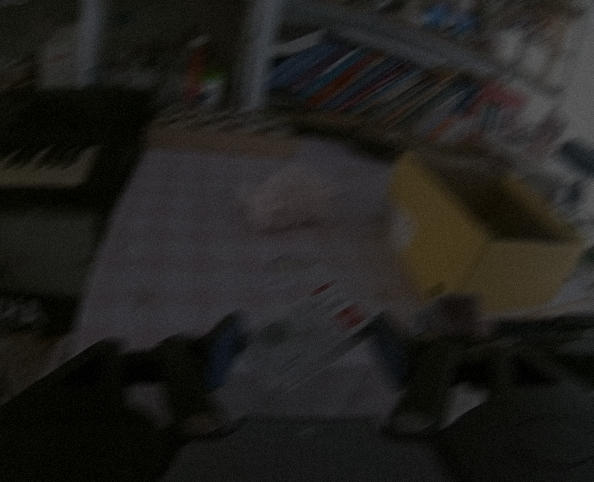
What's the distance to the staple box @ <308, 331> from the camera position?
Approximately 144 mm.

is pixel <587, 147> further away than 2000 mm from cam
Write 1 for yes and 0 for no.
0

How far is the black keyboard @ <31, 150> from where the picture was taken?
Approximately 481 mm.

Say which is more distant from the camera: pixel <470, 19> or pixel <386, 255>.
Pixel <470, 19>.

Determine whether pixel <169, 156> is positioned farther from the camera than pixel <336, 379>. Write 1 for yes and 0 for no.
1

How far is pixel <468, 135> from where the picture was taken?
Approximately 928 mm.

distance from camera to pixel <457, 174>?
Approximately 516 mm.

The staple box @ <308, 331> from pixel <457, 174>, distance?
Approximately 471 mm.

